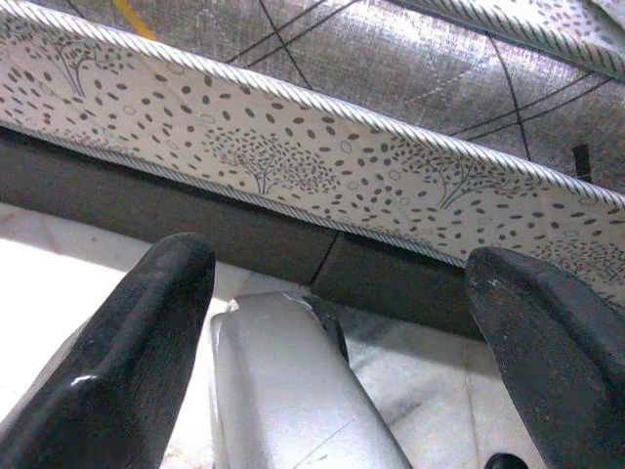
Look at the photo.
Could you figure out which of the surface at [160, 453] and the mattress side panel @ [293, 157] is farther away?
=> the mattress side panel @ [293, 157]
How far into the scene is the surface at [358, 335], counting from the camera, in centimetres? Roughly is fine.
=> approx. 57 centimetres
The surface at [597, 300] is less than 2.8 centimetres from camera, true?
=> no
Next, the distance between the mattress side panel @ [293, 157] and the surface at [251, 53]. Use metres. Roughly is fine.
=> approx. 0.08 metres
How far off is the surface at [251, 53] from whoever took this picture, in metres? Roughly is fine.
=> approx. 0.23 metres
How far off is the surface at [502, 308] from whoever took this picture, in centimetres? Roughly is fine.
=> approx. 8 centimetres
